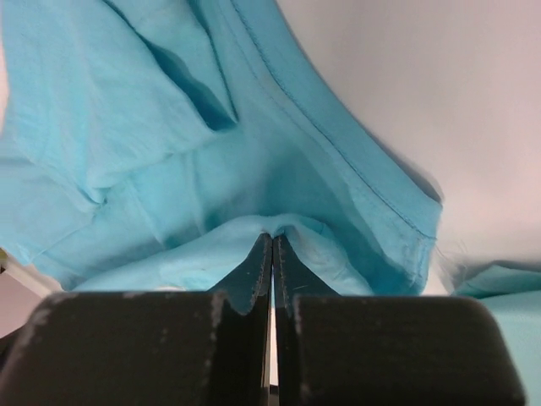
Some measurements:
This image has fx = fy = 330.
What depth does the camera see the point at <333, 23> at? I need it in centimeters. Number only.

12.8

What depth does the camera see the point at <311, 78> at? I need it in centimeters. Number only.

14.2

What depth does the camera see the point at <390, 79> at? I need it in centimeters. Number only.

13.2

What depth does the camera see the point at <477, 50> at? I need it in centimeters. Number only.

11.4

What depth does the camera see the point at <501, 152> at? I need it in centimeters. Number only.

13.2

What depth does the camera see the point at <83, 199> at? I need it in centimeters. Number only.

25.6

